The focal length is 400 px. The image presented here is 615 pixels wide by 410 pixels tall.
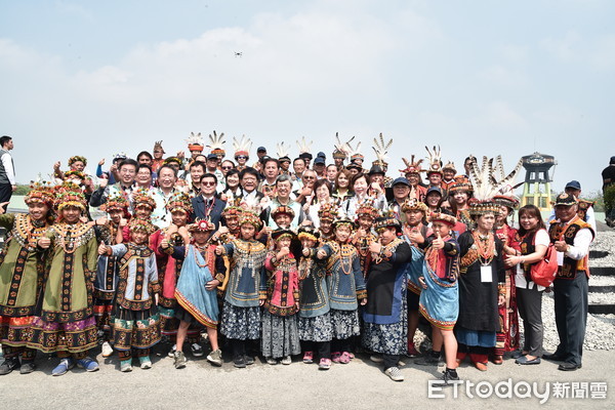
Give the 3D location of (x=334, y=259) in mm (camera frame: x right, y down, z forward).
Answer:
(350, 707, 5188)

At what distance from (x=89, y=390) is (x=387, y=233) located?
385 cm

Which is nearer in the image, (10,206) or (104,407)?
(104,407)

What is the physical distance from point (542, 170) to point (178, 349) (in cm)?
3818

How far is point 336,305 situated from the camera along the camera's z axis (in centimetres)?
515

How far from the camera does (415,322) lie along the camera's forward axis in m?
5.56

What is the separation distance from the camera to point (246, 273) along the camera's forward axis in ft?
16.7

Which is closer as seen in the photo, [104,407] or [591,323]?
[104,407]

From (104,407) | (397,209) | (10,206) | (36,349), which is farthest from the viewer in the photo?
(10,206)

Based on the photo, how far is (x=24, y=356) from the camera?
4.82m

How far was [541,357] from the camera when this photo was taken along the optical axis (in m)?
5.66

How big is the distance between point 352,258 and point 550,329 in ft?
13.9

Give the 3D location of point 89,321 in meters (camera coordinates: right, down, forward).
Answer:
(-2.67, 1.43, 4.94)

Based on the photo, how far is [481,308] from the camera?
16.7ft

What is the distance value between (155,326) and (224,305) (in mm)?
893

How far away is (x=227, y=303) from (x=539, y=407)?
3.73m

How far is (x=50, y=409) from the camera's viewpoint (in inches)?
157

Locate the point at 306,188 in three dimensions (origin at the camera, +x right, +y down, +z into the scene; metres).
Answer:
(-0.01, -0.28, 6.68)

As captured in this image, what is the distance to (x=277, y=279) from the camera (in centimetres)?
515

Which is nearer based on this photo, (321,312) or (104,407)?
(104,407)

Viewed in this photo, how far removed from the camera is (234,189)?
6941 mm

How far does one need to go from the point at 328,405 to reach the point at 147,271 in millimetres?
2689

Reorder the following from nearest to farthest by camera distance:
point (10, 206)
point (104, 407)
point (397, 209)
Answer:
point (104, 407), point (397, 209), point (10, 206)
